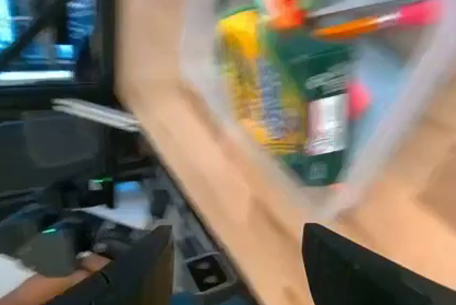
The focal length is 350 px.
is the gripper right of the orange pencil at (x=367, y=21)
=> No
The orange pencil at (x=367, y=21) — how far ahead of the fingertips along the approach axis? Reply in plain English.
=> 11.7 centimeters more.
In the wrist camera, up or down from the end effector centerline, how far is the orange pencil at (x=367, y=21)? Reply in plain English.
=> 6.9 centimeters up.
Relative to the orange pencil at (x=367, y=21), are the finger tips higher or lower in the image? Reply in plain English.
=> In the image, the finger tips appear lower than the orange pencil at (x=367, y=21).
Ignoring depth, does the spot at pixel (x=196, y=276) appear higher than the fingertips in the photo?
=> No.
